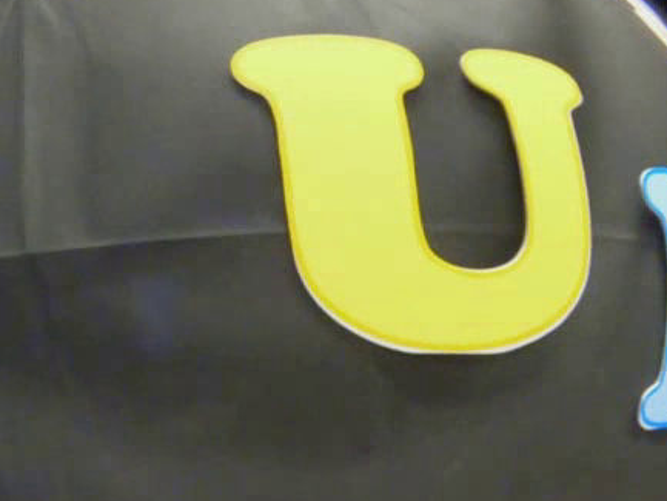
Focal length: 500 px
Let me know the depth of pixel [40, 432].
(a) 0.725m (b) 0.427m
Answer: (b) 0.427m
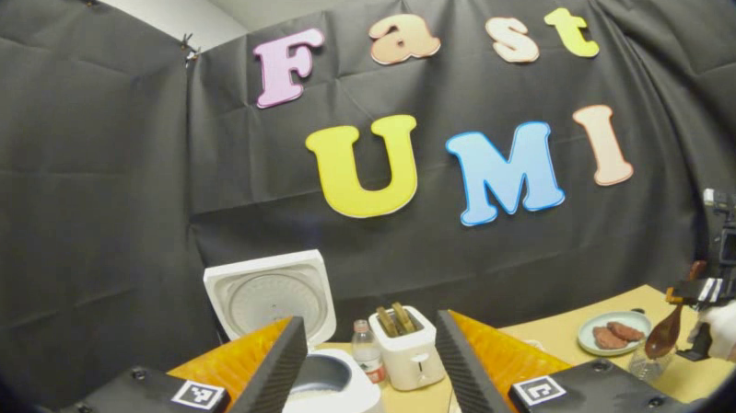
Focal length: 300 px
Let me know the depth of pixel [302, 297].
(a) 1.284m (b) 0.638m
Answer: (b) 0.638m
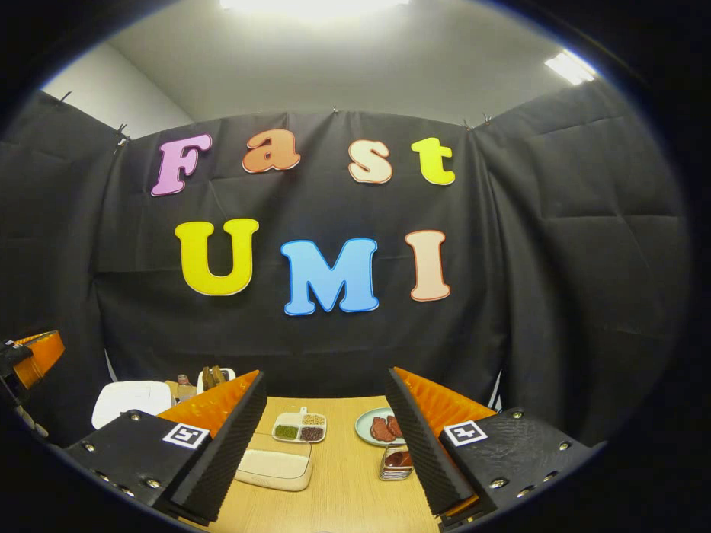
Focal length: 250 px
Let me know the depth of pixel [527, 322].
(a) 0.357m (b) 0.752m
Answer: (b) 0.752m
